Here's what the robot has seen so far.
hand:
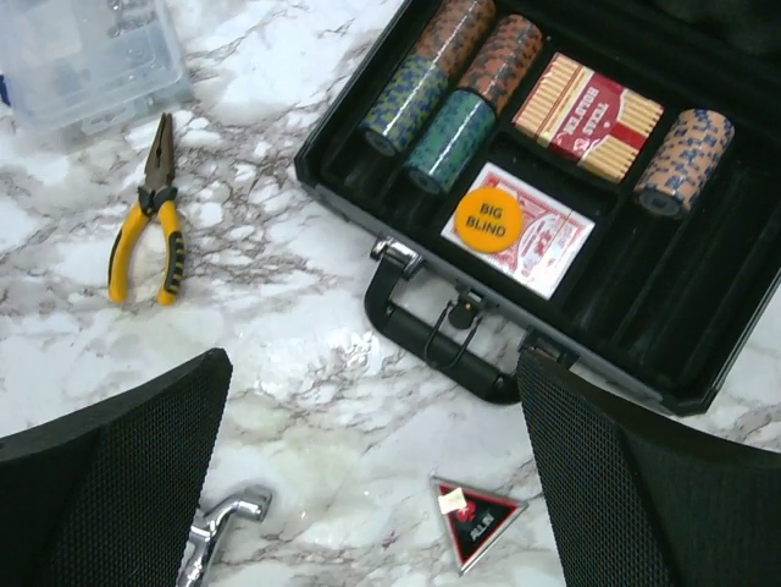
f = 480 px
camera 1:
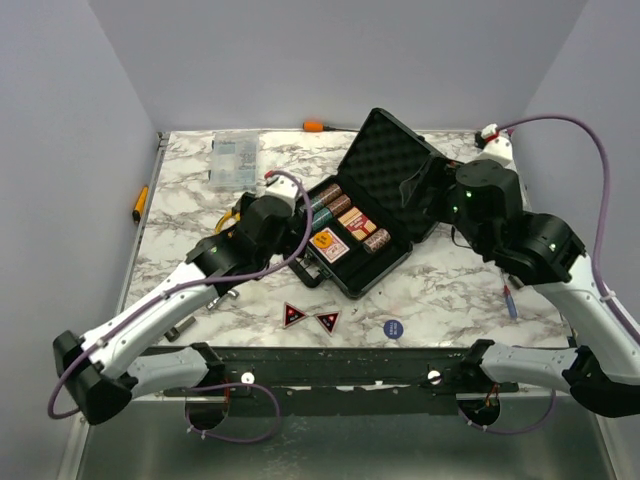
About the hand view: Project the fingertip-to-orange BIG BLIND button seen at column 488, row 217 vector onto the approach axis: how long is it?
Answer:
0.185 m.
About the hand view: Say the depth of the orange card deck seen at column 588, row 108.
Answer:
0.353 m.
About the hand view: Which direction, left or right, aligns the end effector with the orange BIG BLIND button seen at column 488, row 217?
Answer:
Right.
